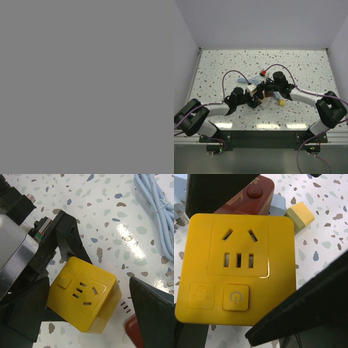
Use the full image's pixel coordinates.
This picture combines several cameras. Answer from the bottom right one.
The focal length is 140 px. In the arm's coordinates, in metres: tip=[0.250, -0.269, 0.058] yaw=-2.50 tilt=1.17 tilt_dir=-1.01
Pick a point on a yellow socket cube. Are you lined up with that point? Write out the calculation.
Yellow socket cube: pixel (237, 268)
Where the gripper would land if it went straight down: (242, 285)
Gap right in the image ~ -0.016 m
Gap up in the image ~ -0.004 m
Image right, in the arm's axes = (cos(yaw), sin(yaw)) = (cos(-2.50), sin(-2.50)) = (-0.801, -0.598)
Image up, in the arm's axes = (-sin(yaw), cos(yaw)) = (0.598, -0.801)
Move = gap right * image right + gap up * image up = -0.016 * (-0.801, -0.598) + (-0.004) * (0.598, -0.801) = (0.010, 0.013) m
New position = tip + move = (0.250, -0.269) + (0.010, 0.013) = (0.260, -0.256) m
Length of the move = sqrt(0.010**2 + 0.013**2) = 0.016 m
Lined up (within 0.02 m)? 0.016 < 0.02, so yes
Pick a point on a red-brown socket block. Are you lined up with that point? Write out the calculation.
Red-brown socket block: pixel (250, 194)
Where the gripper would land if it went straight down: (242, 285)
Gap right in the image ~ -0.002 m
Gap up in the image ~ 0.075 m
Image right, in the arm's axes = (cos(yaw), sin(yaw)) = (cos(-2.50), sin(-2.50)) = (-0.801, -0.598)
Image up, in the arm's axes = (-sin(yaw), cos(yaw)) = (0.598, -0.801)
Move = gap right * image right + gap up * image up = -0.002 * (-0.801, -0.598) + 0.075 * (0.598, -0.801) = (0.046, -0.059) m
New position = tip + move = (0.250, -0.269) + (0.046, -0.059) = (0.296, -0.328) m
Length of the move = sqrt(0.046**2 + (-0.059)**2) = 0.075 m
Lined up (within 0.02 m)? 0.075 >= 0.02, so no
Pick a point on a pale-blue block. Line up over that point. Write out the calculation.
Pale-blue block: pixel (278, 205)
Where the gripper would land if it went straight down: (242, 285)
Gap right in the image ~ 0.048 m
Gap up in the image ~ 0.114 m
Image right, in the arm's axes = (cos(yaw), sin(yaw)) = (cos(-2.50), sin(-2.50)) = (-0.801, -0.598)
Image up, in the arm's axes = (-sin(yaw), cos(yaw)) = (0.598, -0.801)
Move = gap right * image right + gap up * image up = 0.048 * (-0.801, -0.598) + 0.114 * (0.598, -0.801) = (0.030, -0.120) m
New position = tip + move = (0.250, -0.269) + (0.030, -0.120) = (0.280, -0.389) m
Length of the move = sqrt(0.030**2 + (-0.120)**2) = 0.124 m
Already lined up (within 0.02 m)? 0.124 >= 0.02, so no
